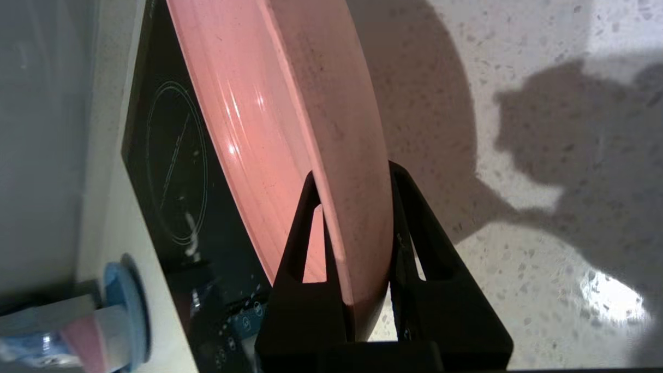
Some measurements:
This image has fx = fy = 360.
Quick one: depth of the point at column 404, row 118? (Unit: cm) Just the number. 20.9
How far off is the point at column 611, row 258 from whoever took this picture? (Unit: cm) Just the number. 14.4
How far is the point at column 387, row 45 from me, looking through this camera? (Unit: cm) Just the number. 20.9
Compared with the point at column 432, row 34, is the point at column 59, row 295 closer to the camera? no
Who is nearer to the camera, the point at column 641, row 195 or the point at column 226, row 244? point at column 641, row 195
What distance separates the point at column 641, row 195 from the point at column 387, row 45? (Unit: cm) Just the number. 14.3
